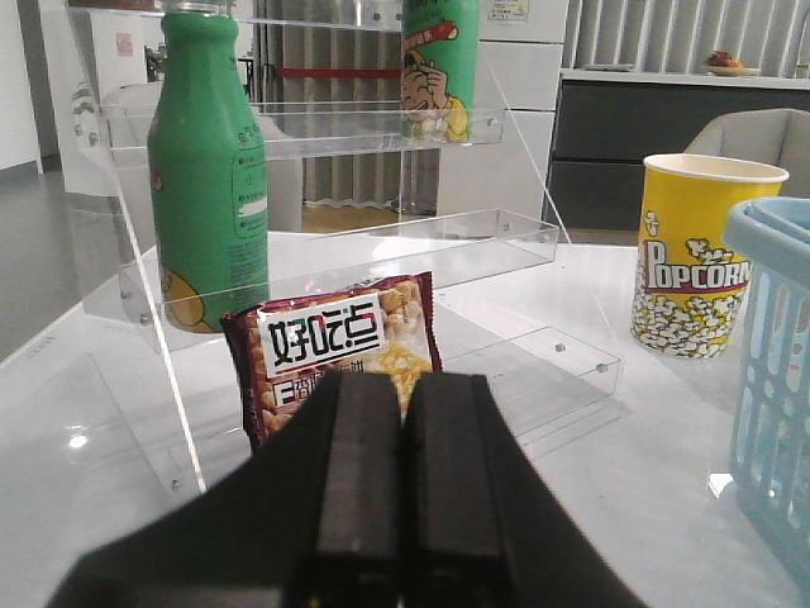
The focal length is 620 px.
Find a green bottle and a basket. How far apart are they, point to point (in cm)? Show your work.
Green bottle: at (206, 142), depth ≈ 33.9 cm
Basket: at (766, 228), depth ≈ 32.7 cm
Gap in the image plane ≈ 30.0 cm
Depth gap = 33.9 - 32.7 = 1.2 cm
Distance = √(gap in the image plane² + depth gap²) = √(30.0² + 1.2²) = 30.0 cm
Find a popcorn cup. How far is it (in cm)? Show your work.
Pixel: (690, 278)
Edge pixels: (695, 358), (717, 157)
Apparent size = √((717 - 695)² + (358 - 157)²) = 202 px
True size ≈ 19.1 cm
Distance = focal length · true size / apparent size = 620 · 19.1 / 202 = 58.6 cm
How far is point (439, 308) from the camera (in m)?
0.689
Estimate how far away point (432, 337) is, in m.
0.415
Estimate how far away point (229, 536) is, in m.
0.067
